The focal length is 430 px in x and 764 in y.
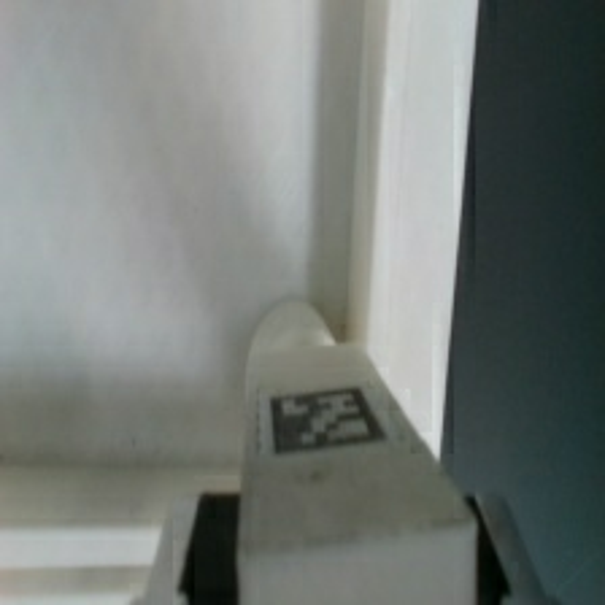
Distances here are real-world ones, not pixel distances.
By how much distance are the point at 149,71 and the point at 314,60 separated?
2.08 inches

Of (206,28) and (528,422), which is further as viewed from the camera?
(528,422)

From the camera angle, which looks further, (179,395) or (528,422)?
(528,422)

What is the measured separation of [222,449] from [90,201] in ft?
0.208

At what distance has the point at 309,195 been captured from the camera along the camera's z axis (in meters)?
0.148

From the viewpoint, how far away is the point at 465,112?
0.127 m

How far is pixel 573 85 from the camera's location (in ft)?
0.540

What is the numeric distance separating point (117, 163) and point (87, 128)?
0.010 meters

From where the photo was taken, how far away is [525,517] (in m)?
0.183

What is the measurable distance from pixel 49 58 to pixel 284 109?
0.236 feet

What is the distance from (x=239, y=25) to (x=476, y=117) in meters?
0.088

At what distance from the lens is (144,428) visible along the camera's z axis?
5.76 inches

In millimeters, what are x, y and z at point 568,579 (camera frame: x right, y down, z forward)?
(117, 71, 191)

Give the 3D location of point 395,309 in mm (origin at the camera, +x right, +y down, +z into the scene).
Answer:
(27, 2, 130)

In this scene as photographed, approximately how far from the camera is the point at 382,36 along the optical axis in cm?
12.5

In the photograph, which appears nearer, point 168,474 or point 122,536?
point 122,536

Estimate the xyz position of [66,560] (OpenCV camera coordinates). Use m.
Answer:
(-0.068, 0.042, 0.121)

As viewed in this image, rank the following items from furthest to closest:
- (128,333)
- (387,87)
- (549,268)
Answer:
(549,268)
(128,333)
(387,87)

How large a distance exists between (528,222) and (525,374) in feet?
0.115

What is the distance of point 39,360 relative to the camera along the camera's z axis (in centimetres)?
13.8

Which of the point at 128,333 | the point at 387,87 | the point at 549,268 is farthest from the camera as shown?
the point at 549,268

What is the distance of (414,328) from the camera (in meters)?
0.131

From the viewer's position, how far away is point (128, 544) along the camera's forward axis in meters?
0.124
